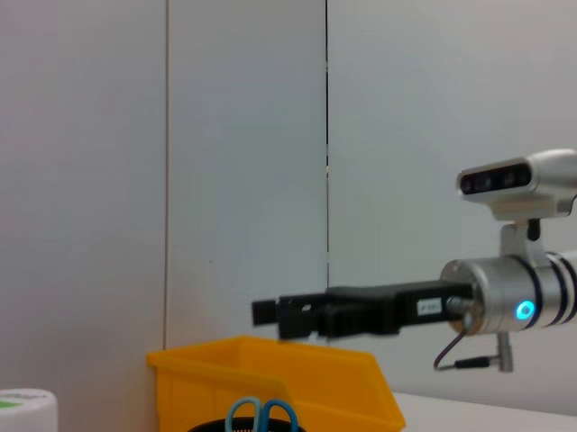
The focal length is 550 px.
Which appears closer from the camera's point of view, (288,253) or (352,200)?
(288,253)

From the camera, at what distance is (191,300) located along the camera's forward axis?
2.038 feet

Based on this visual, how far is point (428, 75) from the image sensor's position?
2.868 feet

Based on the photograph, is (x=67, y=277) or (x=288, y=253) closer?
(x=67, y=277)

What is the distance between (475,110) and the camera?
0.841 metres

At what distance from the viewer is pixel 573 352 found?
770 mm

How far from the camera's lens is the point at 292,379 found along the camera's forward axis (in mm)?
601

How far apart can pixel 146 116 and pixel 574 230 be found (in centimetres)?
60.0

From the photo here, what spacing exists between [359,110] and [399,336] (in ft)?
1.243

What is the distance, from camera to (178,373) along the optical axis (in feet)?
1.734

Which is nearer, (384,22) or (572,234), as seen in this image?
(572,234)

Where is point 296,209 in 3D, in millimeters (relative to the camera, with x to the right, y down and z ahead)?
(22, -14, 843)

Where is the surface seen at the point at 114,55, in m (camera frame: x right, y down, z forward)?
(-0.161, -0.157, 0.532)

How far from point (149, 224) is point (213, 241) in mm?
109

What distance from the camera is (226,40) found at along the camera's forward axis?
69.5cm

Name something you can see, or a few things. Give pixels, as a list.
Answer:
- yellow bin (270,374)

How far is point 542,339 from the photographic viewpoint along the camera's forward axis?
2.591ft

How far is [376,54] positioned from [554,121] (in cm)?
29.4
